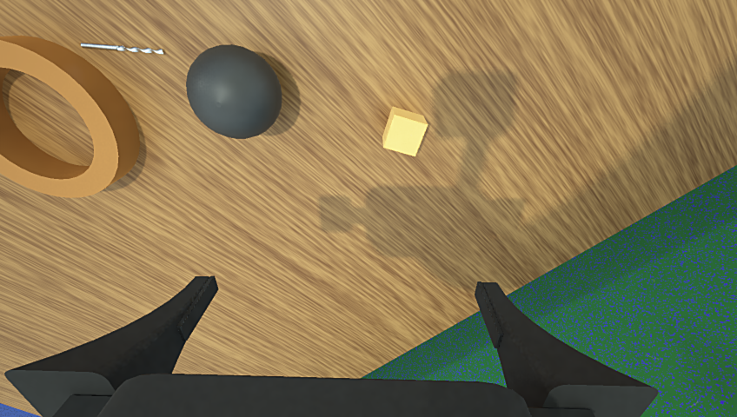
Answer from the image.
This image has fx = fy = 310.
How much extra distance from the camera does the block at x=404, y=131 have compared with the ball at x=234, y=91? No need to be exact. 0.04 metres
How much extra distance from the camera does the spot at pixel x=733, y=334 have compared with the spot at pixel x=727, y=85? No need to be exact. 0.06 metres
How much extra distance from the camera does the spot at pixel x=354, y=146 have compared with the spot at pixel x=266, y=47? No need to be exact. 0.04 metres
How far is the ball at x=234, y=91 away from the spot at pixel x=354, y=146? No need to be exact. 0.10 metres
